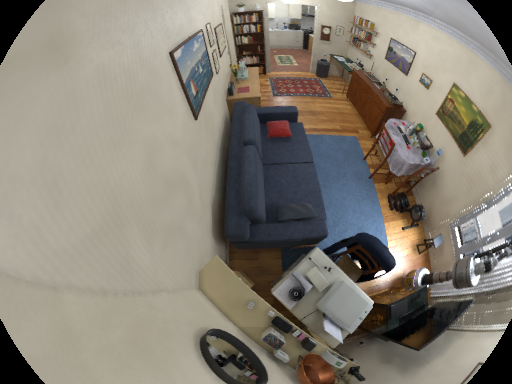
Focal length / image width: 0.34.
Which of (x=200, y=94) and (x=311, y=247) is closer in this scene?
(x=200, y=94)

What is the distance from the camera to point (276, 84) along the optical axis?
3.878 metres

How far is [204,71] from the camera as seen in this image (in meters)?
1.347

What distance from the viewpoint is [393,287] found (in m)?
1.584

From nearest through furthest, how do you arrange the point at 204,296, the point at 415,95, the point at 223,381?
1. the point at 223,381
2. the point at 204,296
3. the point at 415,95

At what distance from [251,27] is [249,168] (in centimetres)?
402.6

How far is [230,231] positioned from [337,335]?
1226mm

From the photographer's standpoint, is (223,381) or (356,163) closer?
(223,381)

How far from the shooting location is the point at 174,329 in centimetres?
46.9

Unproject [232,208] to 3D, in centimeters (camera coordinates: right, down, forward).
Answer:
(-20.9, 14.7, 151.8)

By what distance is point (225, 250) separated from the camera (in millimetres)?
1991

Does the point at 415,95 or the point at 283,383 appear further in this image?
the point at 415,95

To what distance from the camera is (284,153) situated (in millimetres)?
2208

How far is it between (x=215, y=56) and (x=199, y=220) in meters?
2.026

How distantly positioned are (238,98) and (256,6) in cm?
293.2

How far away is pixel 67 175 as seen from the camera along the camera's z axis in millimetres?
256

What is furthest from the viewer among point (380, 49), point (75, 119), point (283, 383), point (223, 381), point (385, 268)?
point (380, 49)

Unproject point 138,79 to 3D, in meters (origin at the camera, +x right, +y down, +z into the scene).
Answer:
(-0.516, -0.494, 0.515)

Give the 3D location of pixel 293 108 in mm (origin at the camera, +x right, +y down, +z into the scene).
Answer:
(571, -1271, 2365)

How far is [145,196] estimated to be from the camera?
640 mm

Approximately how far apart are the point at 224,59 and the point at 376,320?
165.30 inches

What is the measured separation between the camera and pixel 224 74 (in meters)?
2.317

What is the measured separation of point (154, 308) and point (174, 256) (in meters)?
0.361
